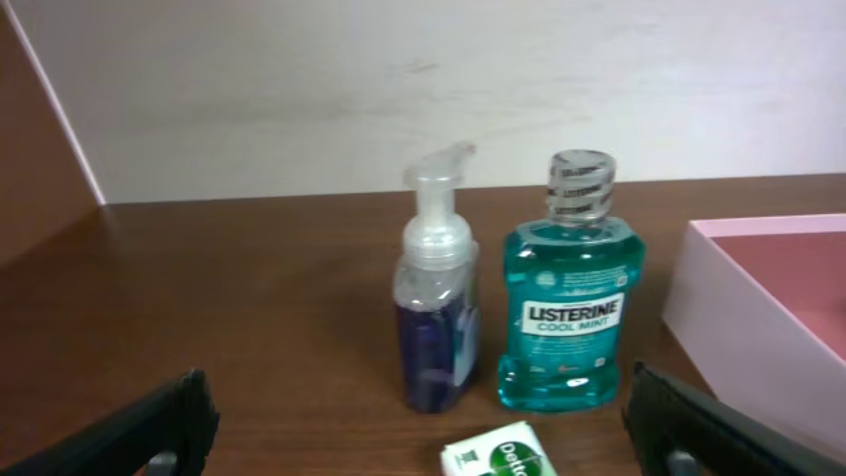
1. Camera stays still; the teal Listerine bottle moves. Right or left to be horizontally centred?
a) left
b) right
a
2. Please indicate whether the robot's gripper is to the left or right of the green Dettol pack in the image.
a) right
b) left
b
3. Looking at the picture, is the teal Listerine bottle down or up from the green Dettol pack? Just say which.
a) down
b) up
b
